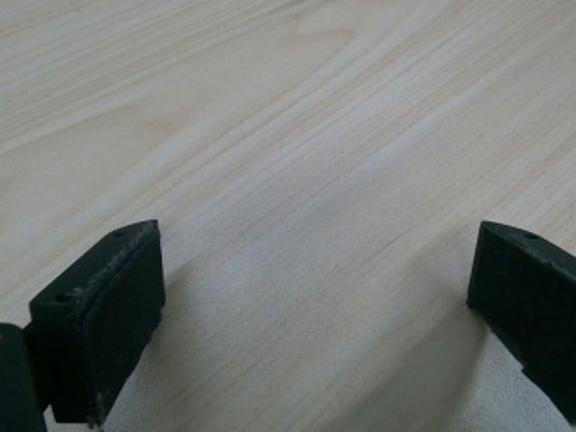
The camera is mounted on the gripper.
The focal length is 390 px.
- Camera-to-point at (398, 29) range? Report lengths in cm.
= 15.8
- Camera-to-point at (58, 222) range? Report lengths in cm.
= 11.7
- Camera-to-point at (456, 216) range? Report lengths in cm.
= 11.9
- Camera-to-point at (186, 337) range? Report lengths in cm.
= 10.3
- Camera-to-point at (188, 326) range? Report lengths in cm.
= 10.4
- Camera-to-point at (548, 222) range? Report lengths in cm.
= 11.9
